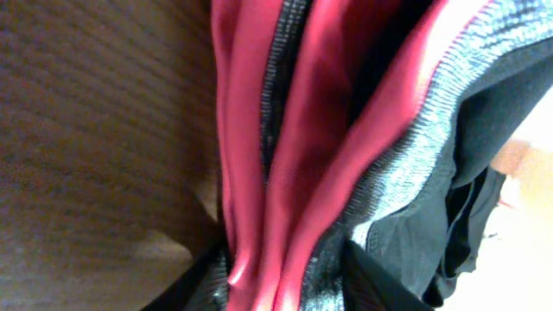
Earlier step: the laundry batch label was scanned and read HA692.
> Now find how far point column 188, row 19 is from point column 111, row 272. I need it in cm. Format: JSON
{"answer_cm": 6.6}
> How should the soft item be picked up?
Pinch a raised fold gently
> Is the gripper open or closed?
Open, fingers apart
> how far point column 111, row 283 from the spot at column 285, row 174
I need it in cm. Format: JSON
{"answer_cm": 5.4}
> Give me the depth of point column 188, row 19. I need it in cm. Format: JSON
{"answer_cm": 6.4}
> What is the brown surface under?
The red, black and grey fabric
> Tell me the distance between the camera and the spot at column 285, row 174. I need it in cm. Format: JSON
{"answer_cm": 7.6}
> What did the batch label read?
HA692
